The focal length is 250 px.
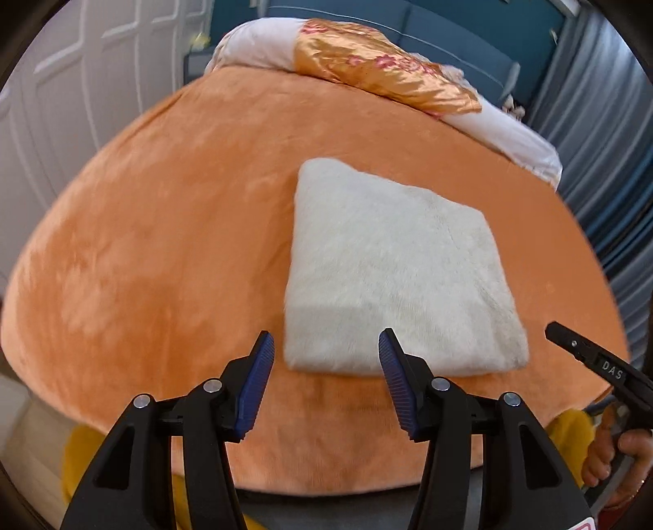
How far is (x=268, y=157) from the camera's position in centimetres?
36.9

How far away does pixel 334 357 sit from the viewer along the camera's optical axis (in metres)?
0.17

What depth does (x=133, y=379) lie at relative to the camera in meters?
0.16

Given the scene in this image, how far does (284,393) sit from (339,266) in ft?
0.38

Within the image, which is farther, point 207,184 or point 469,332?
point 207,184

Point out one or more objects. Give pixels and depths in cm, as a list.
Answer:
- orange bedcover (163, 244): 23.8 cm
- folded cloth (391, 268): 20.5 cm

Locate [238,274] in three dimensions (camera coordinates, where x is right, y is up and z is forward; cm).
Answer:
(-9.0, -0.1, 24.4)

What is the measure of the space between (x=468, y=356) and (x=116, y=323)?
33.2 centimetres

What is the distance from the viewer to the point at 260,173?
0.34 m

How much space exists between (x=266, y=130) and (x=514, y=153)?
1.06 meters

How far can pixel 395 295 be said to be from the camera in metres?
0.20

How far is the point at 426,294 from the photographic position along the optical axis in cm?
20.4

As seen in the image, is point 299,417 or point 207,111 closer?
point 299,417

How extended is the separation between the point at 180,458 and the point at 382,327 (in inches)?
8.08

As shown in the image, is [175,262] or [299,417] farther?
[175,262]

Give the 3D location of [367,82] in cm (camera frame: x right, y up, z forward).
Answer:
(15.0, 71.5, 73.9)

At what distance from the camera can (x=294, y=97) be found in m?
0.56

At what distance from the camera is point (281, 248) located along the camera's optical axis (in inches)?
10.84
